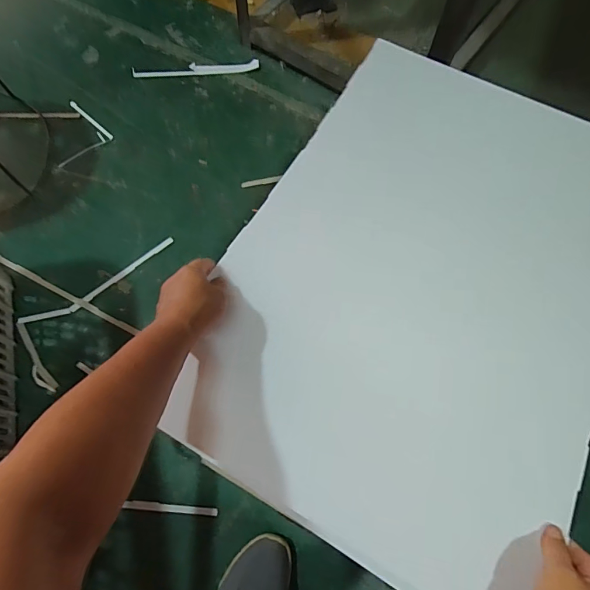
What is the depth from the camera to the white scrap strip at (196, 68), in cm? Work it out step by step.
Edges: (132, 73), (260, 65)
Actual size across the view ≈ 32.1 cm
Size in pixels = √((260 − 132)² + (73 − 65)²) = 128 px
Focal length ≈ 400 px
Depth = focal length × actual size ÷ size in pixels = 400 × 32.1 ÷ 128 = 100.3 cm
